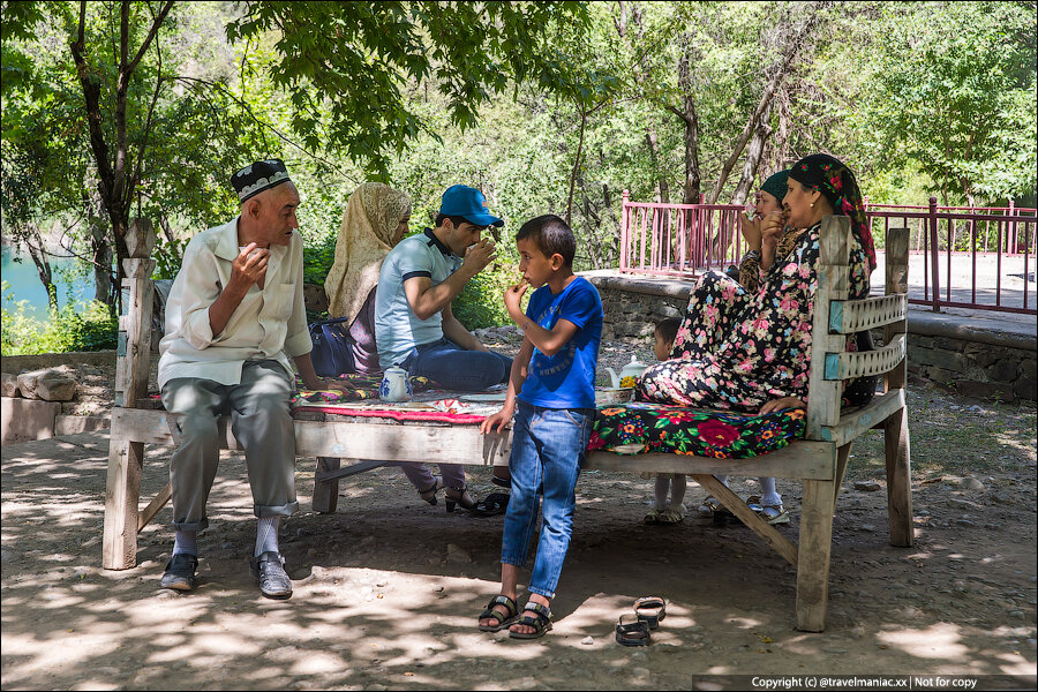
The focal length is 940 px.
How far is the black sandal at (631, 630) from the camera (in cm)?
318.9
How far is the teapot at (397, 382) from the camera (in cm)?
409.4
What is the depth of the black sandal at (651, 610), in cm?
335.7
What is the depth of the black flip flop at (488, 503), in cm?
486.3
